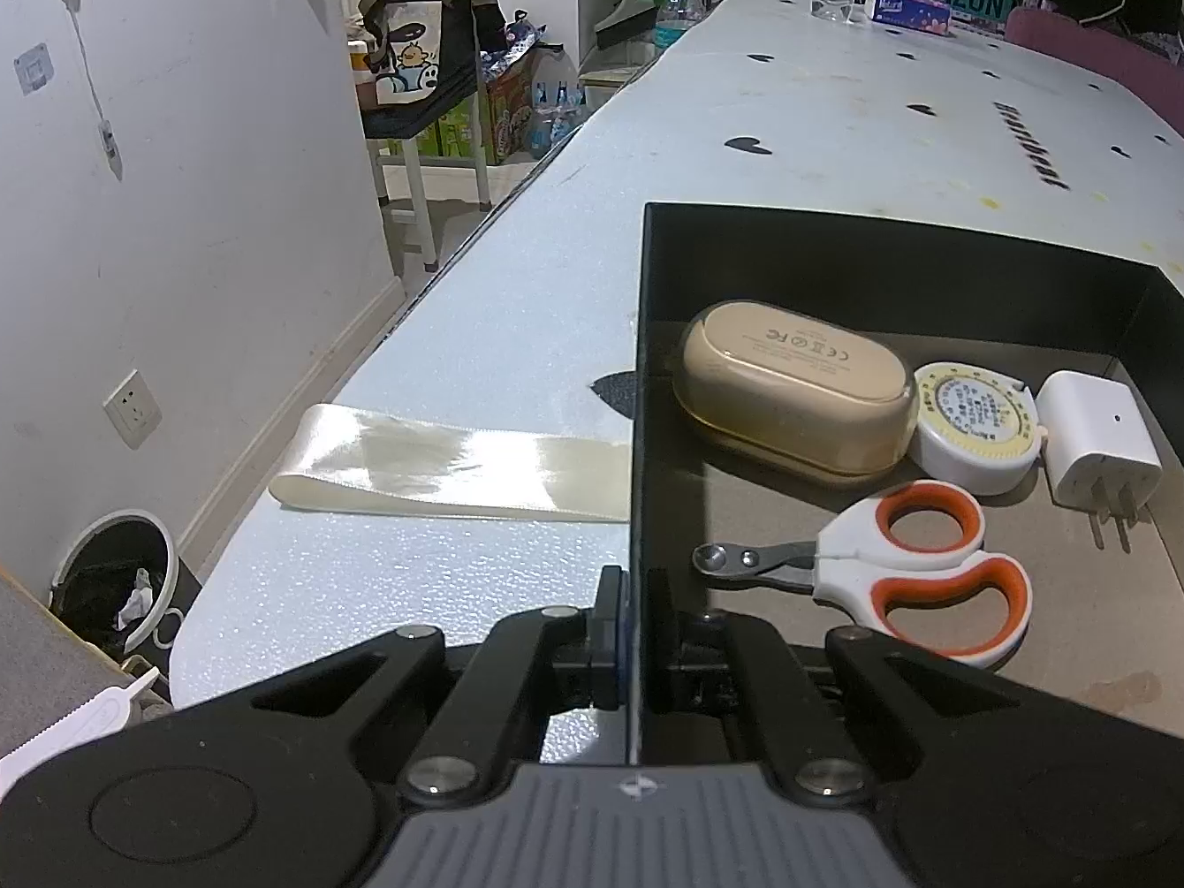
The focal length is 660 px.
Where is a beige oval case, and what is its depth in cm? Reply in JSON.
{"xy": [816, 400], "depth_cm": 17.3}
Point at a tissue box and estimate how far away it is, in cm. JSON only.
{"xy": [895, 5], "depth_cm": 75.0}
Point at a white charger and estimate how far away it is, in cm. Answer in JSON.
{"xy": [1102, 460], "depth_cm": 17.5}
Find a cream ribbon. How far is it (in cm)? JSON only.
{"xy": [351, 460], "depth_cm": 19.0}
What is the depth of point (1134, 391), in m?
0.201
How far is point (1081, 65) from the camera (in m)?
1.275
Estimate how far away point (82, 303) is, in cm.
66.0
